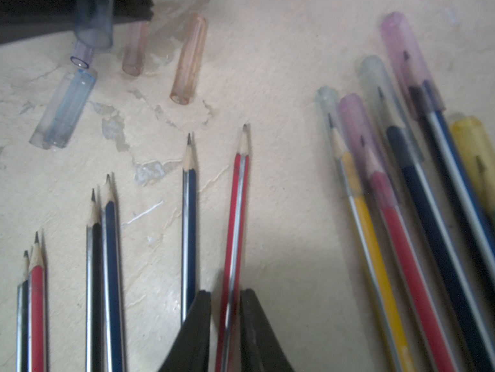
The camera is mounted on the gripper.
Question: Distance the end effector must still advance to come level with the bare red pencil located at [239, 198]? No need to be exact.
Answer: around 1 in

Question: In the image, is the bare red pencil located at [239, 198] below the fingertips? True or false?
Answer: false

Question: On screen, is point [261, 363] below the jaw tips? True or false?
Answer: true

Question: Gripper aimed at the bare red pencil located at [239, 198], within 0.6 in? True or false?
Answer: false

